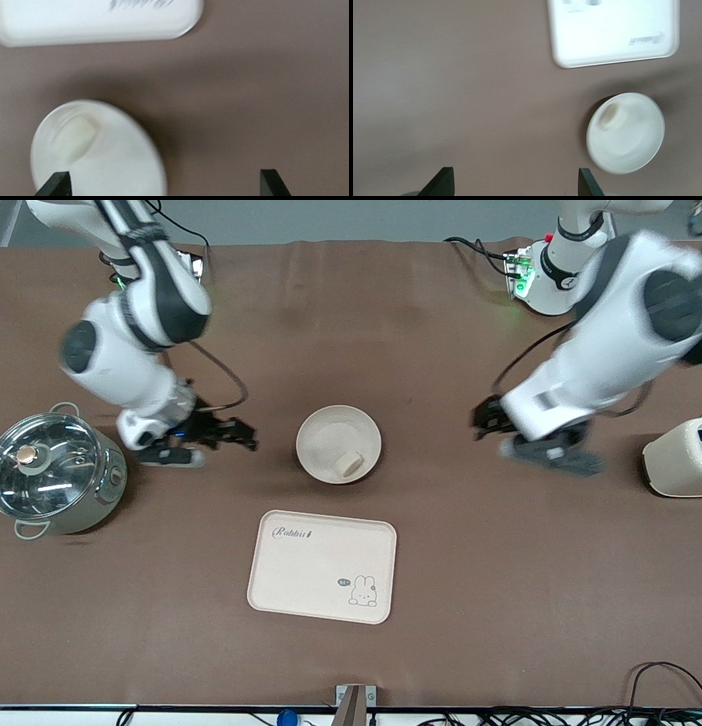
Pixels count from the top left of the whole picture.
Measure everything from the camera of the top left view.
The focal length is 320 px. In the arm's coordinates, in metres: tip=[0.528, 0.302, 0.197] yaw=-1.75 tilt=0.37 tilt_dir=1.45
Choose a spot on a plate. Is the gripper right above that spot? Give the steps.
Plate: at (115, 191)
Going straight down, the gripper lands at: (240, 91)
Gap right in the picture ≈ -0.156 m
Gap up in the picture ≈ -0.139 m
Picture right, in the arm's axes = (cos(yaw), sin(yaw)) = (cos(-1.75), sin(-1.75)) = (-0.178, -0.984)
Picture up, in the arm's axes = (-sin(yaw), cos(yaw)) = (0.984, -0.178)
Move = gap right × picture right + gap up × picture up = -0.156 × (-0.178, -0.984) + (-0.139) × (0.984, -0.178) = (-0.109, 0.178) m
Target = tip + move = (0.528, 0.302) + (-0.109, 0.178) = (0.419, 0.480) m
Length of the move = √((-0.109)² + 0.178²) = 0.209 m
Lined up (within 0.02 m)? 0.209 ≥ 0.02, so no
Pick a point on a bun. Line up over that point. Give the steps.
Bun: at (74, 136)
Going straight down, the gripper lands at: (240, 91)
Gap right in the picture ≈ -0.209 m
Gap up in the picture ≈ -0.070 m
Picture right, in the arm's axes = (cos(yaw), sin(yaw)) = (cos(-1.75), sin(-1.75)) = (-0.178, -0.984)
Picture up, in the arm's axes = (-sin(yaw), cos(yaw)) = (0.984, -0.178)
Move = gap right × picture right + gap up × picture up = -0.209 × (-0.178, -0.984) + (-0.070) × (0.984, -0.178) = (-0.032, 0.218) m
Target = tip + move = (0.528, 0.302) + (-0.032, 0.218) = (0.496, 0.520) m
Length of the move = √((-0.032)² + 0.218²) = 0.220 m
Lined up already (within 0.02 m)? 0.220 ≥ 0.02, so no
